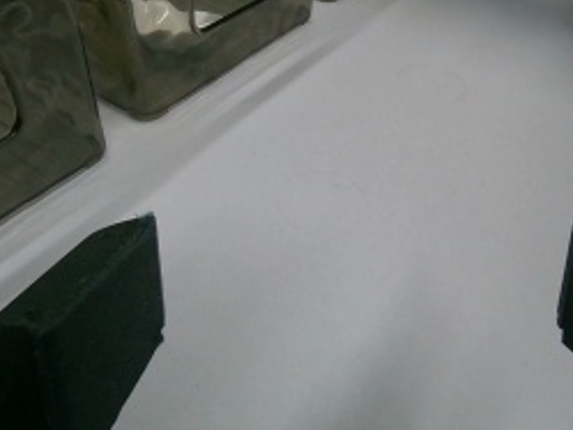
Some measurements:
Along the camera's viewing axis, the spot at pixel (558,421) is 5.9 inches out.
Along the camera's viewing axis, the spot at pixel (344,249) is 7.5 inches out.
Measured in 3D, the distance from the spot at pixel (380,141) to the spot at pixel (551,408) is 5.3 inches.
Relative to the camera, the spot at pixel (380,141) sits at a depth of 9.4 inches.
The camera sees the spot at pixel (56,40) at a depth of 6.8 inches.
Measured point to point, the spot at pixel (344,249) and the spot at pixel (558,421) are 3.6 inches apart.
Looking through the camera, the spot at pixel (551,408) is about 6.0 inches away.
